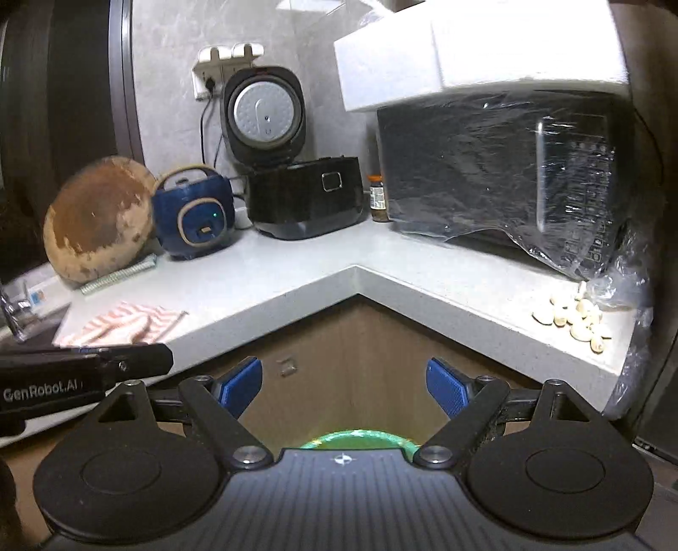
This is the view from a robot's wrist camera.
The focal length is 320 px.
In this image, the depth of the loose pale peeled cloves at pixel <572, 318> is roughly 28.6 centimetres.
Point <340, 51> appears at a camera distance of 51.1 centimetres.
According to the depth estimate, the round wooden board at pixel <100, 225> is 65.9 centimetres from the camera.
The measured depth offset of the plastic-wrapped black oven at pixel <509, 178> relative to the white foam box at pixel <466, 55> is 7.3 centimetres.
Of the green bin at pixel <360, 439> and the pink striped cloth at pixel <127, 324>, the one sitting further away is the green bin.
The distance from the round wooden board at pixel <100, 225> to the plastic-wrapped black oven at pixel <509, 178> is 94.1 centimetres.
